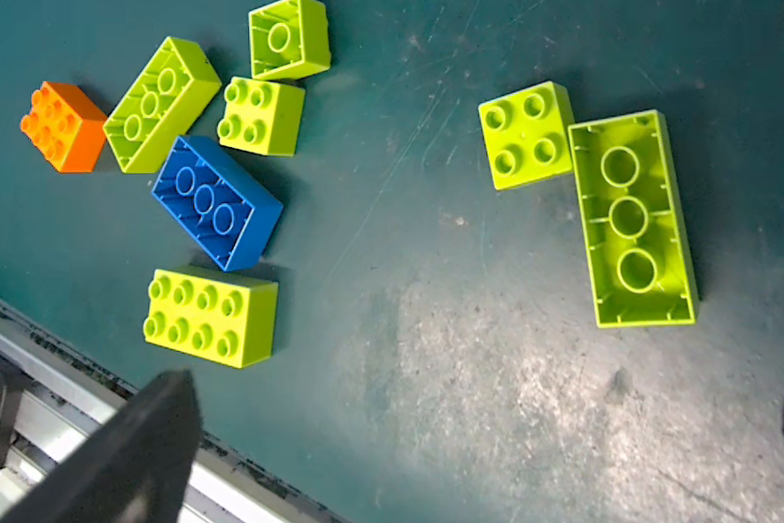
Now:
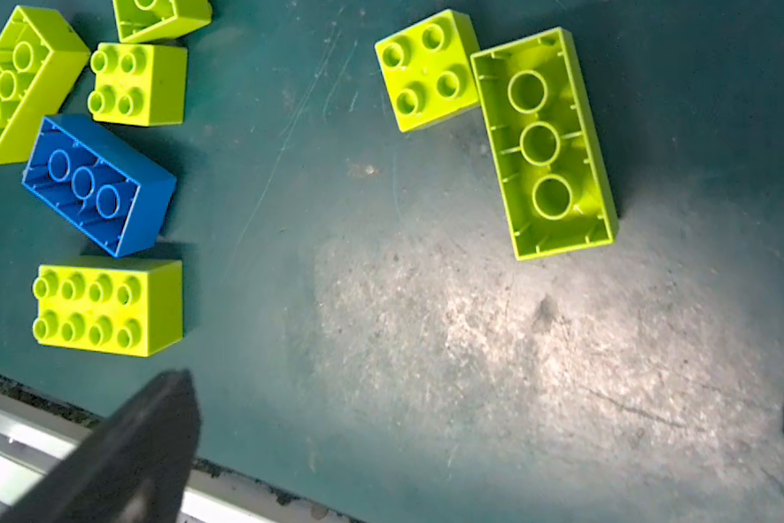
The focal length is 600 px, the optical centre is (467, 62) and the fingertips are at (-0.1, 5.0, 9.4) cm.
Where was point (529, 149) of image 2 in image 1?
[617, 221]
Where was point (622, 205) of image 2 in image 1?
[704, 288]
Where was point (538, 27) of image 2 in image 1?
[633, 107]
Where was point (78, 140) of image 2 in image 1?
[204, 160]
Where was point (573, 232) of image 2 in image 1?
[655, 307]
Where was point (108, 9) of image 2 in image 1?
[243, 47]
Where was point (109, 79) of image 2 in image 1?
[238, 109]
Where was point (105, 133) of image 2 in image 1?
[226, 157]
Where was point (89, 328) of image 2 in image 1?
[192, 333]
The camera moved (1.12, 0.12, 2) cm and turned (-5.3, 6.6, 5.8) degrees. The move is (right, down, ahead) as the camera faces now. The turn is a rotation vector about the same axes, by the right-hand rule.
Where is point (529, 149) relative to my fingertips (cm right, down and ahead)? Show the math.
Same point in image 1: (617, 221)
Lens distortion: small
With the camera's turn undone = (617, 221) rotated by (5.3, -6.6, -5.8) degrees = (555, 148)
Shift in x = 555 - 529 = 26 px
Pixels from centre = 555 - 467 = 88 px
Depth = (focal length × move right - pixels from centre × move ahead) / shift = (600 × 1.12 - 88 × 2) / 26 = (672 - 176) / 26 = 496 / 26 = 19.1 cm
Right of the camera ≈ 2.0 cm
Down from the camera ≈ 2.6 cm
From the fingertips = (right, down, depth) - fingertips = (2.0, 2.6, 19.1) - (-0.1, 5.0, 9.4) = (2.1, -2.4, 9.7) cm
Would closing now pinch that exact spot? no
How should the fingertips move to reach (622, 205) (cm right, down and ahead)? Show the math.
Same point in image 1: (704, 288)
Lens distortion: small
With the camera's turn undone = (704, 288) rotated by (5.3, -6.6, -5.8) degrees = (639, 200)
Shift in x = 639 - 622 = 17 px
Pixels from centre = 639 - 467 = 172 px
Depth = (focal length × move right - pixels from centre × move ahead) / shift = (600 × 1.12 - 172 × 2) / 17 = (672 - 344) / 17 = 328 / 17 = 19.3 cm
Right of the camera ≈ 5.0 cm
Down from the camera ≈ 4.3 cm
From the fingertips = (right, down, depth) - fingertips = (5.0, 4.3, 19.3) - (-0.1, 5.0, 9.4) = (5.1, -0.7, 9.9) cm
Would closing now pinch that exact spot? no
